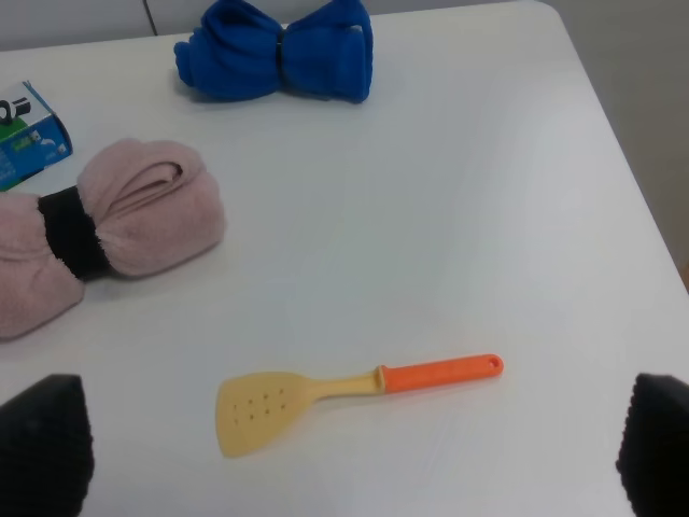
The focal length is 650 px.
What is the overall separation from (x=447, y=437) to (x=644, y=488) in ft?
0.894

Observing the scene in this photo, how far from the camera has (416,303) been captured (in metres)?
0.436

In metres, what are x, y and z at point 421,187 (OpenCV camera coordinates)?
(0.061, -0.057, 0.496)

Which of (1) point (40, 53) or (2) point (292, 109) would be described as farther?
(1) point (40, 53)

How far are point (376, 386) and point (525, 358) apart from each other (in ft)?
0.317

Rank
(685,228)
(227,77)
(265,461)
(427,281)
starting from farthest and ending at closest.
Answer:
(685,228)
(227,77)
(427,281)
(265,461)

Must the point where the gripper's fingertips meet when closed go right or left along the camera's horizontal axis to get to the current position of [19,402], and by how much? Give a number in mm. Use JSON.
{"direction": "left", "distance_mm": 55}

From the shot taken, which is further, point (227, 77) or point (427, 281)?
point (227, 77)

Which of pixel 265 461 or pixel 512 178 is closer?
pixel 265 461

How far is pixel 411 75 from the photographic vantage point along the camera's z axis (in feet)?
1.873

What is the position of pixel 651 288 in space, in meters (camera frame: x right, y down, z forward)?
(0.204, 0.017, 0.431)

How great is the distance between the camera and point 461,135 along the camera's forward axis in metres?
0.525

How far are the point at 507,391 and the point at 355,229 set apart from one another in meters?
0.159

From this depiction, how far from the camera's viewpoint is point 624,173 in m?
0.489

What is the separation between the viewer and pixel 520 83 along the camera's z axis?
1.823 feet

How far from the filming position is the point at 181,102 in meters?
0.572

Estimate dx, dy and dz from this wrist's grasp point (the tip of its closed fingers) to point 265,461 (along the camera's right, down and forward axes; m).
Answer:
(-0.049, 0.085, 0.260)

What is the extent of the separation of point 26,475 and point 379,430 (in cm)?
30.6

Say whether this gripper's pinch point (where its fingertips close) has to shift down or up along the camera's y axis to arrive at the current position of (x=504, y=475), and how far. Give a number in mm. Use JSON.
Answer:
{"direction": "down", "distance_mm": 88}

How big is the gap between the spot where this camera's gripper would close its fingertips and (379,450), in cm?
27.1

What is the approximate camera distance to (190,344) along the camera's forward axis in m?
0.431

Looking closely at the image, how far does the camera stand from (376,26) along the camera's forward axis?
616mm

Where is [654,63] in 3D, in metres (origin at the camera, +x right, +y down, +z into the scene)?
(0.363, -0.233, 0.764)

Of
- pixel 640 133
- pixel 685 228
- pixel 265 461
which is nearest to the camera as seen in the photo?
pixel 265 461

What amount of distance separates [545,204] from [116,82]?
15.44 inches

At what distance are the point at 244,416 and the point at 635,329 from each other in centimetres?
25.0

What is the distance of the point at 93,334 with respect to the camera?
44.1 cm
